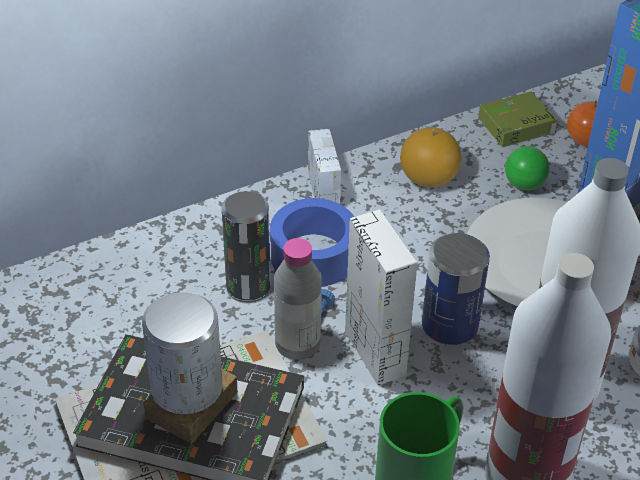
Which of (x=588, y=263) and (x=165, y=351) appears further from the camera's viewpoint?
(x=165, y=351)

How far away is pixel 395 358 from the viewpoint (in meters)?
1.296

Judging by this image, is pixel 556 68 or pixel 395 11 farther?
pixel 556 68

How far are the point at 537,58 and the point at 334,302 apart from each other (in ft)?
2.907

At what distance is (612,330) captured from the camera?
1221 mm

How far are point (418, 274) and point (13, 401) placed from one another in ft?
1.624

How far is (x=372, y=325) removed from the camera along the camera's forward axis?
1.276m

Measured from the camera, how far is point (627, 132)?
4.554 ft

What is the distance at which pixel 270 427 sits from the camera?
1.232 meters

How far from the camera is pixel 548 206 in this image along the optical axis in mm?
1504

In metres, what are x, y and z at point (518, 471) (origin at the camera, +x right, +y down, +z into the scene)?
(0.195, 0.227, 1.165)

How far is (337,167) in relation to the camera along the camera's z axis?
1.469 metres

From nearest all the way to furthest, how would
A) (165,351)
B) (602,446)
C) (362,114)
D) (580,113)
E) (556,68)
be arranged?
(165,351) < (602,446) < (580,113) < (362,114) < (556,68)

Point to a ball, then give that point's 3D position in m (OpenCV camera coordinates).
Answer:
(527, 168), at (0.264, -0.091, 1.512)

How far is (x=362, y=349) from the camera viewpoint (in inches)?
52.38

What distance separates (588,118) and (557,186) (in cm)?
10.3

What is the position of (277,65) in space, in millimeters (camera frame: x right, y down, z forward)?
(-65, -267, 1818)

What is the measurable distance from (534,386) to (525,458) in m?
0.106
